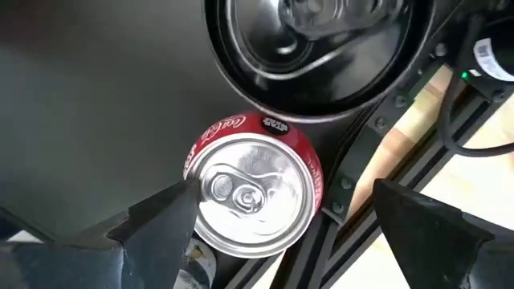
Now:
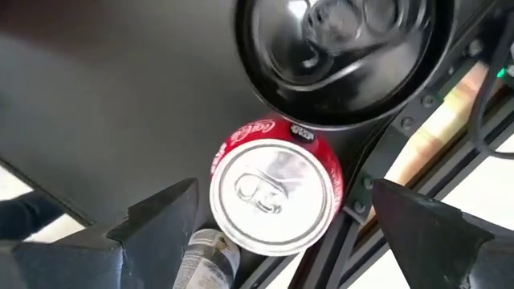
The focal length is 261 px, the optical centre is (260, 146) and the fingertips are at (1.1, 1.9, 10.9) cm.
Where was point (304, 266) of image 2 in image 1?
[284, 269]
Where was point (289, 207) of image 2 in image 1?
[268, 205]
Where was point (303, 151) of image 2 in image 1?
[279, 144]
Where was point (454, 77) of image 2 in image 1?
[423, 77]
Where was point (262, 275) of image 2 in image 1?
[243, 279]
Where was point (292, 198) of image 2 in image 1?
[271, 195]
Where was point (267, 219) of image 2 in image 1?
[245, 220]
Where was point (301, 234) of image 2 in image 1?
[281, 234]
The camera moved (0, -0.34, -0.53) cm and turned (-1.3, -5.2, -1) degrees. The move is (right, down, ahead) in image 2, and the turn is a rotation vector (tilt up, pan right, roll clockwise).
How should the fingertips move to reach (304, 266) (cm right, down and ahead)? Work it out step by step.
Match in image 1: (284, 269)
Lens distortion: small
Without the rotation = (284, 269) rotated by (1.3, 5.2, 1) degrees = (306, 264)
Disparity in x = 306 − 304 = 2 px, too small to triangulate
Depth by eye ≈ 16.3 cm
Right of the camera = (x − centre x) × depth / focal length = (304 − 260) × 16.3 / 261 = 2.7 cm
Down from the camera = (y − centre y) × depth / focal length = (266 − 146) × 16.3 / 261 = 7.5 cm
Offset = (right, down, depth) − fingertips = (2.7, 7.5, 16.3) − (1.1, 1.9, 10.9) = (1.6, 5.6, 5.4) cm
If I closed now, would that point be between the fingertips? no
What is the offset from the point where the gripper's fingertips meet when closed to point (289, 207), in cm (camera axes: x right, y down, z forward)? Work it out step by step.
Match in image 1: (268, 205)
Lens distortion: small
Without the rotation = (268, 205) rotated by (1.3, 5.2, 1) degrees = (291, 200)
Disparity in y = 200 − 207 = -7 px, too small to triangulate
Depth by eye ≈ 11.3 cm
Right of the camera = (x − centre x) × depth / focal length = (289 − 260) × 11.3 / 261 = 1.3 cm
Down from the camera = (y − centre y) × depth / focal length = (207 − 146) × 11.3 / 261 = 2.6 cm
Offset = (right, down, depth) − fingertips = (1.3, 2.6, 11.3) − (1.1, 1.9, 10.9) = (0.2, 0.7, 0.4) cm
If I closed now, would that point be between the fingertips? yes
